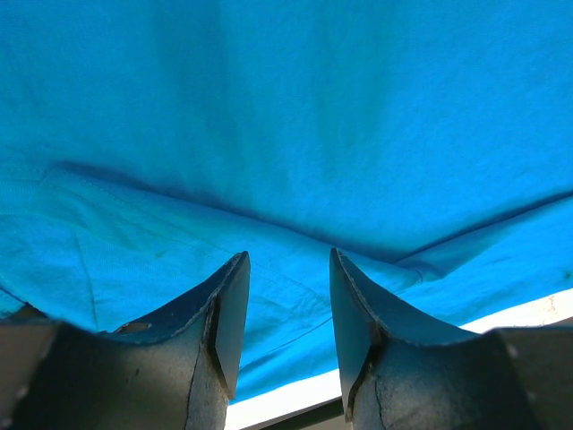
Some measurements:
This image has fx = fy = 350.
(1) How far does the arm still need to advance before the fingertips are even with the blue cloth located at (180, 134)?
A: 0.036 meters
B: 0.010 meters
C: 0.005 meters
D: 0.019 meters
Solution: A
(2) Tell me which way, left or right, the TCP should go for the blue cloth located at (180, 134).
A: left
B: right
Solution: A
